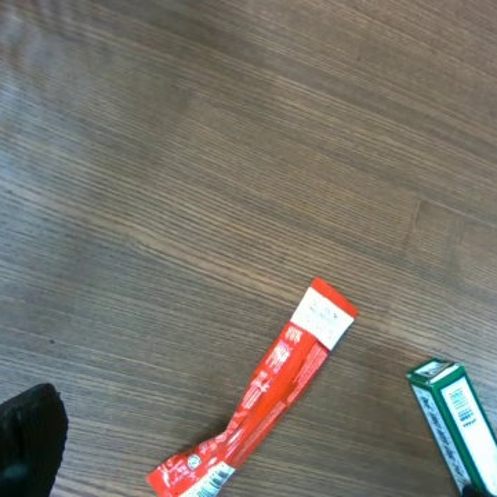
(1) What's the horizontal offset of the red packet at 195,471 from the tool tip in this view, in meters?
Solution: left 0.050 meters
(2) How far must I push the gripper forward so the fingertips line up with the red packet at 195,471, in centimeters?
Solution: approx. 9.1 centimeters
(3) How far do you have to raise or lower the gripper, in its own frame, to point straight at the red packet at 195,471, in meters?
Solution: down 0.139 meters
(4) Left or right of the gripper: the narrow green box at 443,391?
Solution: right
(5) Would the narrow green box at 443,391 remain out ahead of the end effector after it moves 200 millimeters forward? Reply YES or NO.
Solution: NO
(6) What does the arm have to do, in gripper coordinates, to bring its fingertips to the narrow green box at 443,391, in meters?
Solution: right 0.088 meters; down 0.112 meters; forward 0.122 meters
